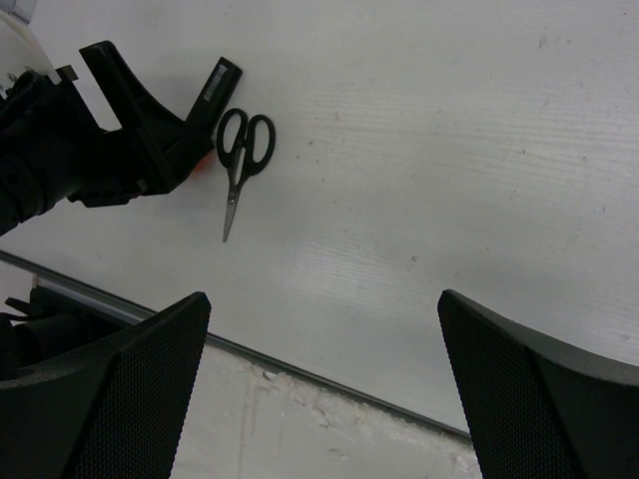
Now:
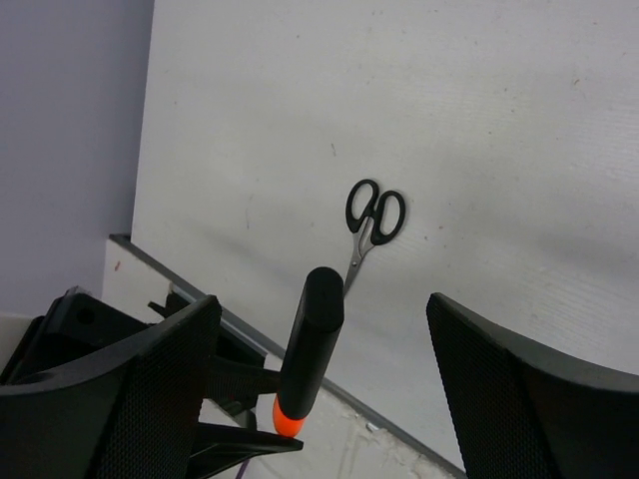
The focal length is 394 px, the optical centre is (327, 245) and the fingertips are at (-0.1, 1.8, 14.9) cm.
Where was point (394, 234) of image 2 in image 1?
[267, 160]
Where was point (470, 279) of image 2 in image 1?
[345, 188]
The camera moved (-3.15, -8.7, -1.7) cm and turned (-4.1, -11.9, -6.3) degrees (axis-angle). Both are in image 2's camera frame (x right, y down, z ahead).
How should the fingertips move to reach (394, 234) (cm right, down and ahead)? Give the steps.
Same point in image 1: (267, 160)
Lens distortion: small
With the camera's turn undone = (267, 160) rotated by (4.1, 11.9, 6.3) degrees = (360, 129)
Shift in y = 129 - 234 = -105 px
Pixels from centre = 129 - 245 = -116 px
Depth = (focal length * move down - pixels from centre * move ahead) / shift = (394 * (-8.7) - (-116) * (-1.7)) / (-105) = (-3427.8 - 197.2) / (-105) = -3625 / (-105) = 34.5 cm
Right of the camera = (x - centre x) * depth / focal length = (394 - 327) * 34.5 / 394 = 5.9 cm
Down from the camera = (y - centre y) * depth / focal length = (234 - 245) * 34.5 / 394 = -1.0 cm
From the fingertips = (right, down, depth) - fingertips = (5.9, -1.0, 34.5) - (-0.1, 1.8, 14.9) = (6.0, -2.8, 19.6) cm
If I closed now, would that point be between the fingertips? no
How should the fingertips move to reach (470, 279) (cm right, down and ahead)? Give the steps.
Same point in image 1: (345, 188)
Lens distortion: small
With the camera's turn undone = (345, 188) rotated by (4.1, 11.9, 6.3) degrees = (438, 163)
Shift in y = 163 - 279 = -116 px
Pixels from centre = 163 - 245 = -82 px
Depth = (focal length * move down - pixels from centre * move ahead) / shift = (394 * (-8.7) - (-82) * (-1.7)) / (-116) = (-3427.8 - 139.4) / (-116) = -3567.2 / (-116) = 30.8 cm
Right of the camera = (x - centre x) * depth / focal length = (470 - 327) * 30.8 / 394 = 11.2 cm
Down from the camera = (y - centre y) * depth / focal length = (279 - 245) * 30.8 / 394 = 2.7 cm
From the fingertips = (right, down, depth) - fingertips = (11.2, 2.7, 30.8) - (-0.1, 1.8, 14.9) = (11.3, 0.9, 15.9) cm
If I closed now, would that point be between the fingertips? no
